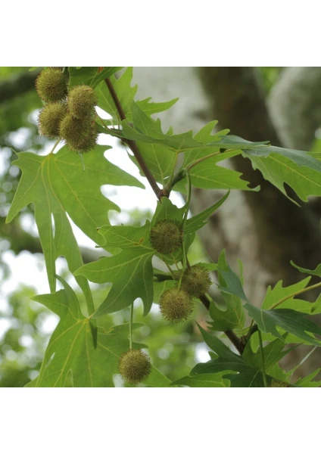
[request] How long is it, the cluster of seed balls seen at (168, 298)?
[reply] It's 0.112 m long.
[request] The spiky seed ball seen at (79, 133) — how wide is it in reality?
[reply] I'd say 0.024 m.
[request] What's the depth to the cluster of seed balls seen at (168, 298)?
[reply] It's roughly 0.582 m from the lens.
